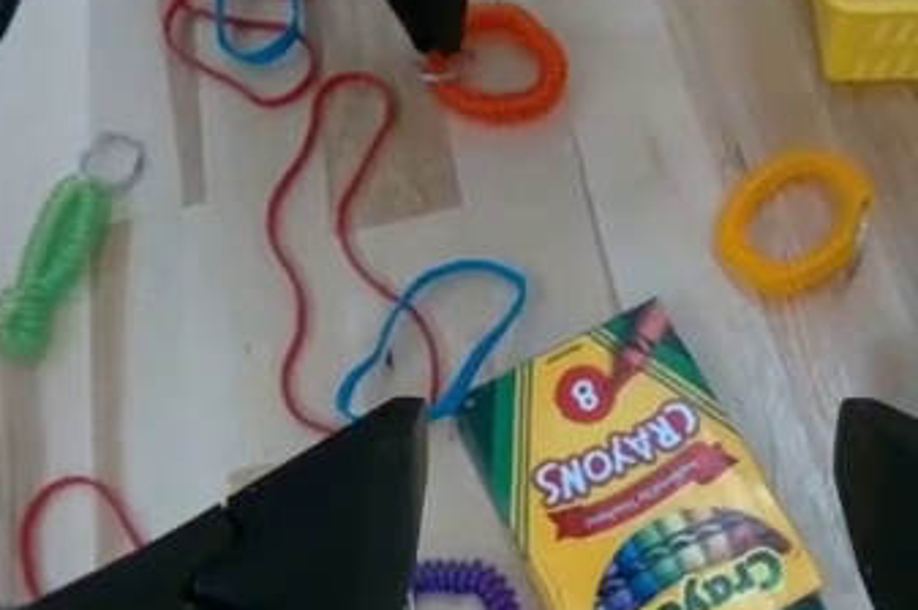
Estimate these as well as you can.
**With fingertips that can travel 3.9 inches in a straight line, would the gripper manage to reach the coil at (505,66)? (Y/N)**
N

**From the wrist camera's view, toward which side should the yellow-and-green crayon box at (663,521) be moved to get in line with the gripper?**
left

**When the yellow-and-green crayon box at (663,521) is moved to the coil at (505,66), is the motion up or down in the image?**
up

